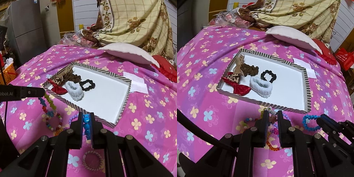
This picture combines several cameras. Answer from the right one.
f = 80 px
Which is nearer in depth, the striped tray @ x=306, y=80 or the pink flowered cloth @ x=205, y=76?
pink flowered cloth
Taking point x=209, y=111 as the closer one, how much farther is point x=204, y=79 in inches?
1.9
Does the gap between the lens and point x=260, y=97 exceed 27 in?
no
Compute the depth of point x=338, y=135 in camera coordinates. (Unit: inches)
3.5
the depth at point x=278, y=93 in inches?
12.3
Point x=286, y=124 and point x=248, y=36: which is further from the camera?
point x=248, y=36
